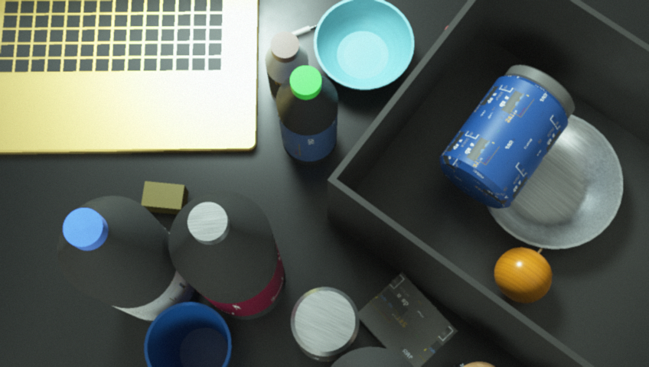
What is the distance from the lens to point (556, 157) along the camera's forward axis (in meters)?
0.951

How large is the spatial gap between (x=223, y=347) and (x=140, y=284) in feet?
0.776

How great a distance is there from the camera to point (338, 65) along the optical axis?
38.68 inches

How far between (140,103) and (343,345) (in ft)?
1.261

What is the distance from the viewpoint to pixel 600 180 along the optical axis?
932 millimetres

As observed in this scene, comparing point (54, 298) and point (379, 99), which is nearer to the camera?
point (54, 298)

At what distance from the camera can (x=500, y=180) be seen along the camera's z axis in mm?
827

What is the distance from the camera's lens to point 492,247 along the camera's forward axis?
0.928m

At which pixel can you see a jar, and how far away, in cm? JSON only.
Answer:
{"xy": [507, 136], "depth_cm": 83.1}

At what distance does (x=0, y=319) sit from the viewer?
2.993ft

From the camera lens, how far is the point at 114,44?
98.2 centimetres

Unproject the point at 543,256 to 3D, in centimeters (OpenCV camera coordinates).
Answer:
(24.6, 8.2, 92.5)

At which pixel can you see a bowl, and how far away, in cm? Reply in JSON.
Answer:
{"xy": [363, 43], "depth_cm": 99.1}

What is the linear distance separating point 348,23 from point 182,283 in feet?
1.245

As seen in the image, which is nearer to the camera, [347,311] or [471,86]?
[347,311]

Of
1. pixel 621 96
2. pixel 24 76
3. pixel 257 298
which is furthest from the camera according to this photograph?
pixel 24 76

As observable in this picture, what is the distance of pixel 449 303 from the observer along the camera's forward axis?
2.907ft

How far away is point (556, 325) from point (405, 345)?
0.172 meters

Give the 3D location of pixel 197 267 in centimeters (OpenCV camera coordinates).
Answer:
(-10.3, 6.8, 66.7)
